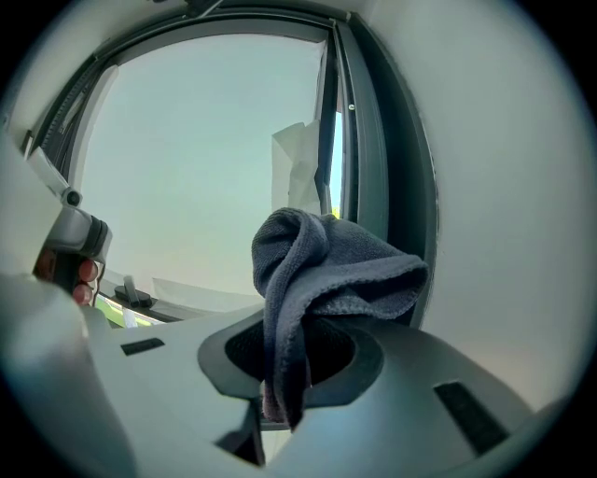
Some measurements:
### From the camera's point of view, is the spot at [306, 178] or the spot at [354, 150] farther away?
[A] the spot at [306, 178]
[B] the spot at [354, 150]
A

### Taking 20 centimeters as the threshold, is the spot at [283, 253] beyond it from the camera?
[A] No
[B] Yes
A

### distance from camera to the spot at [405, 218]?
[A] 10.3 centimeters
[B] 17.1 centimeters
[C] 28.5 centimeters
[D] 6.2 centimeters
A

